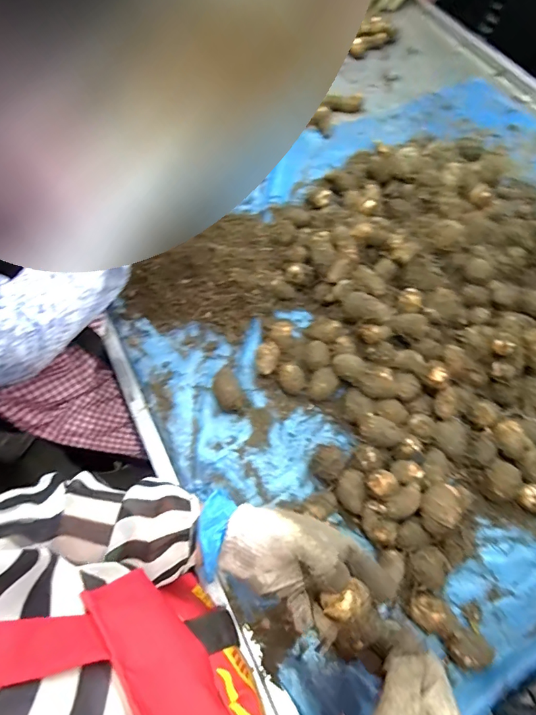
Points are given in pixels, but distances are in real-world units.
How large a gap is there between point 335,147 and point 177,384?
619 millimetres

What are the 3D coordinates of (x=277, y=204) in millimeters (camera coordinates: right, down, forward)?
(17, -279, 786)

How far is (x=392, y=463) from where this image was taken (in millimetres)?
562

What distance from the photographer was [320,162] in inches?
34.07

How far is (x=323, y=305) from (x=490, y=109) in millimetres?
688

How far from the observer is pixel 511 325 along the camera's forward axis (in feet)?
1.970

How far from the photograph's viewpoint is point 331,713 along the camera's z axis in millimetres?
449

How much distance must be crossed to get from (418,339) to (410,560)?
0.300 m

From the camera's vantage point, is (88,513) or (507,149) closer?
(88,513)

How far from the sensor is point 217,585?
49.1cm

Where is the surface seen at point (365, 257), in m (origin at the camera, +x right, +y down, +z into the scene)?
(0.158, -0.161, 0.695)

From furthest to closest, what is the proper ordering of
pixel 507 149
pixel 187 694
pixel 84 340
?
pixel 507 149, pixel 84 340, pixel 187 694

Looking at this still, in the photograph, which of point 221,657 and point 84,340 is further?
point 84,340

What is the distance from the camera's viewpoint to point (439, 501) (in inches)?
19.70

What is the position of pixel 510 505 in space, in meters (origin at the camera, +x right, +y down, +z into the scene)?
(0.309, 0.189, 0.550)

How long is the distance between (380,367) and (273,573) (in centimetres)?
32.9

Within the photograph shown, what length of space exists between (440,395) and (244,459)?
27.7 centimetres

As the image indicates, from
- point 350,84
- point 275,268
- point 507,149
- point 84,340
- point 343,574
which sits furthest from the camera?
point 350,84

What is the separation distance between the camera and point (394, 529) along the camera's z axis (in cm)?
51.2

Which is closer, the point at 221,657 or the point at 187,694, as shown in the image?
the point at 187,694

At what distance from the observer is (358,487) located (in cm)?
53.3

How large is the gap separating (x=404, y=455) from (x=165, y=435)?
0.317 meters

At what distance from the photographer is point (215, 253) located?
711mm
